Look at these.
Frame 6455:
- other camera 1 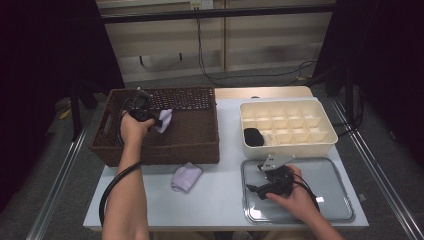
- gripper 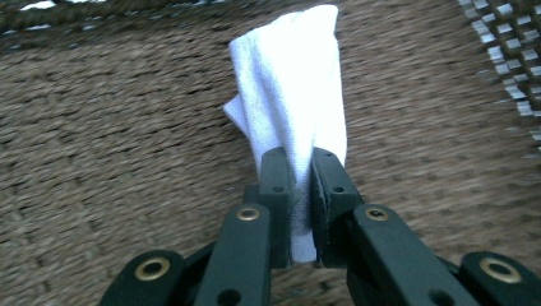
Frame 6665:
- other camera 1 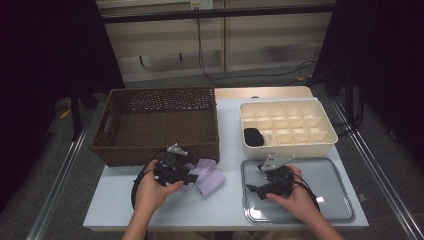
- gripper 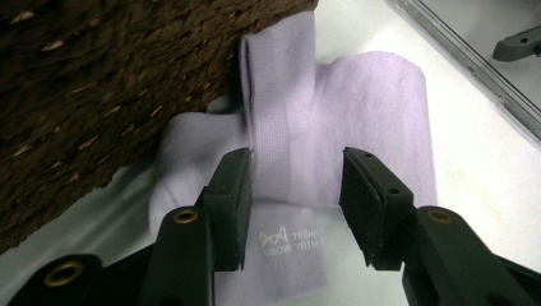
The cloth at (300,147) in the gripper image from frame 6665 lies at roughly 0.113 m from the camera.
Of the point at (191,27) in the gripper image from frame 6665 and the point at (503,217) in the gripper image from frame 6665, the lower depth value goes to the point at (191,27) in the gripper image from frame 6665.
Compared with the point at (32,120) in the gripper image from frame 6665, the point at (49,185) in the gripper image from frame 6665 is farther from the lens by 0.026 m.
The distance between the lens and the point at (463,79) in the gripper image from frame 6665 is 0.183 m.
